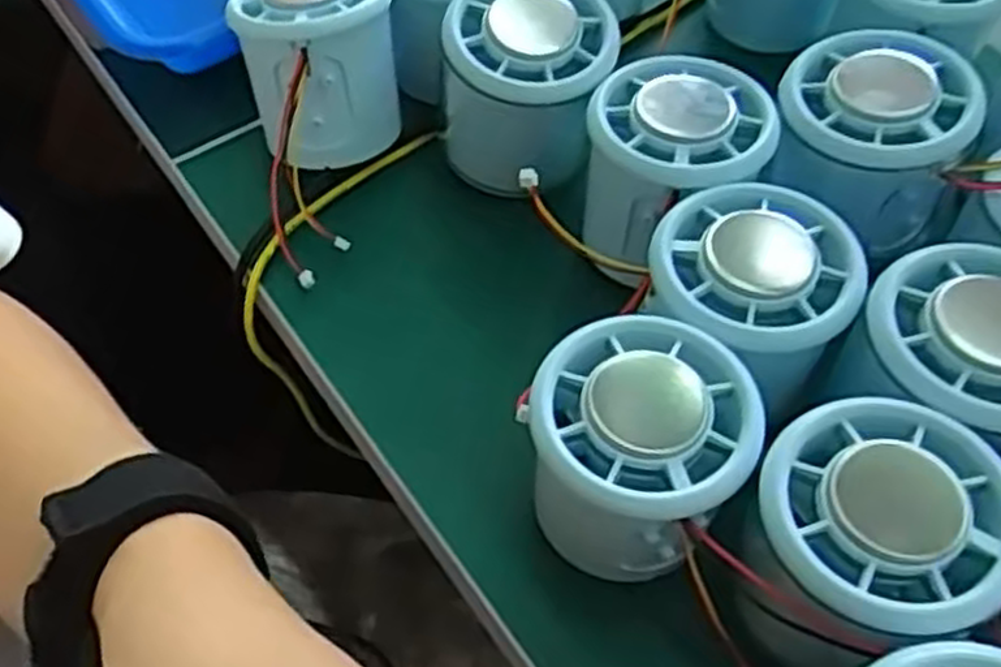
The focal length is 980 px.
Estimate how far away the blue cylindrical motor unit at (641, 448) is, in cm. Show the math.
Opposite edges: (638, 313), (638, 583)
Real size ≈ 7.2 cm
Size in the image = 583 - 313 = 270 px
Depth = focal length × real size / size in the image = 980 × 7.2 / 270 = 26.1 cm
